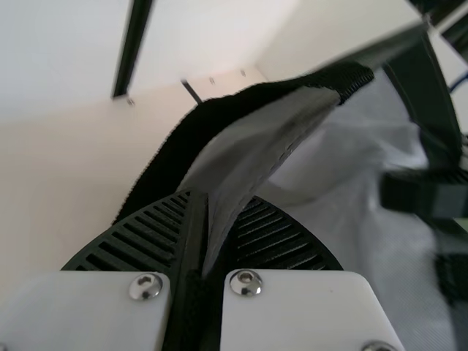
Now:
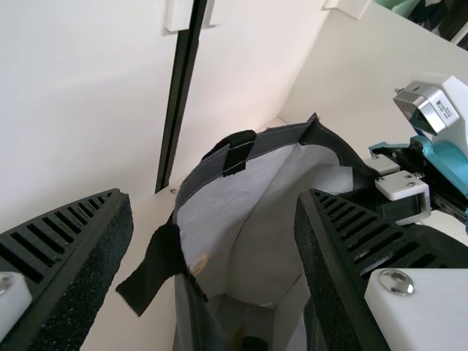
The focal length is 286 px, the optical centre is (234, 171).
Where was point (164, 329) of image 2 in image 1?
[91, 214]
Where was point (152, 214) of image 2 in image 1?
[104, 116]
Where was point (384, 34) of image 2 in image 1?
out of view
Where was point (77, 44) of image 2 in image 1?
out of view
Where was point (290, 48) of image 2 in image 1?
out of view
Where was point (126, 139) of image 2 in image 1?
[82, 21]
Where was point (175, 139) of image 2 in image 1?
[138, 44]
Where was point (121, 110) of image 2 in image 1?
out of view
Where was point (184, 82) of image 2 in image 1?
out of view
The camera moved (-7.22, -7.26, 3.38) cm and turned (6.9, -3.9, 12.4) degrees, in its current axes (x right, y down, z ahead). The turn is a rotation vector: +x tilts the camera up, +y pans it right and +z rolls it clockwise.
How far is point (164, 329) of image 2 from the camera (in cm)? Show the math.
In image 1: (91, 214)
Lens distortion: small
With the camera's turn undone = (91, 214) rotated by (-6.9, 3.9, -12.4) degrees = (127, 276)
Parallax in y = 276 − 329 = -53 px
Pixels from centre = 276 − 171 = 105 px
Depth = (focal length × move down − pixels from centre × move ahead) ÷ parallax = (286 × (-7.26) − 105 × 3.38) ÷ (-53) = (-2076.36 − 354.9) ÷ (-53) = -2431.26 ÷ (-53) = 45.9 cm
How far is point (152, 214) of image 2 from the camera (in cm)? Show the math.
In image 1: (104, 116)
Lens distortion: small
With the camera's turn undone = (104, 116) rotated by (-6.9, 3.9, -12.4) degrees = (123, 178)
Parallax in y = 178 − 214 = -36 px
Pixels from centre = 178 − 171 = 7 px
Depth = (focal length × move down − pixels from centre × move ahead) ÷ parallax = (286 × (-7.26) − 7 × 3.38) ÷ (-36) = (-2076.36 − 23.66) ÷ (-36) = -2100.02 ÷ (-36) = 58.3 cm
